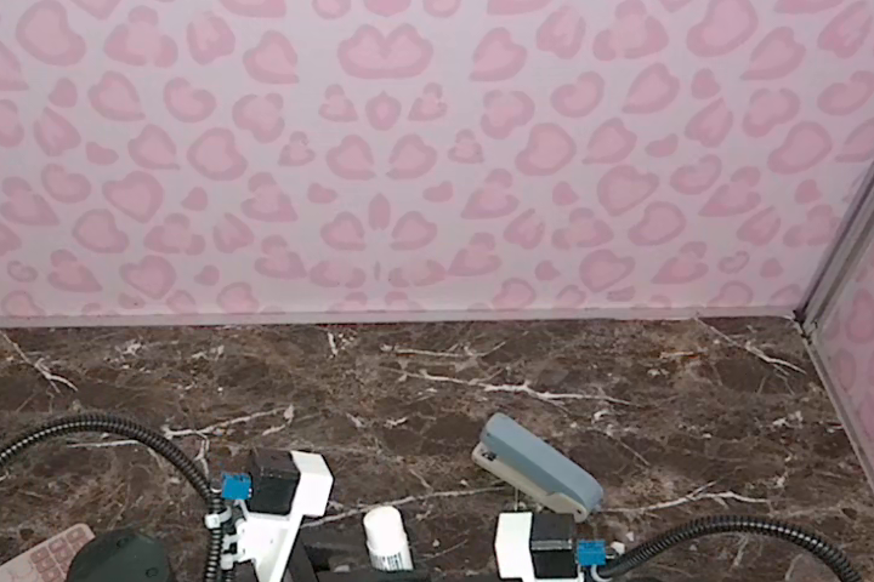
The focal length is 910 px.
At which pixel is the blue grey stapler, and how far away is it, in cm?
(506, 449), 103.3 cm
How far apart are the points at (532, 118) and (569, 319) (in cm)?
30.4
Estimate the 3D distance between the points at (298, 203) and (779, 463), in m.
0.661
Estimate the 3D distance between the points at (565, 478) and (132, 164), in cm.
62.4
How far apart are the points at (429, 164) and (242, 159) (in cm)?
22.4
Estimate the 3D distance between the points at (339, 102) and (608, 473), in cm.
53.1
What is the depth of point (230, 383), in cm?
116.9
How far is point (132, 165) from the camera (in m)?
1.085
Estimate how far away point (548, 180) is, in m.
1.110
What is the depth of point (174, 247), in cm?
117.8
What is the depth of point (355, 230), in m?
1.167
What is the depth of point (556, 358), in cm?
119.0
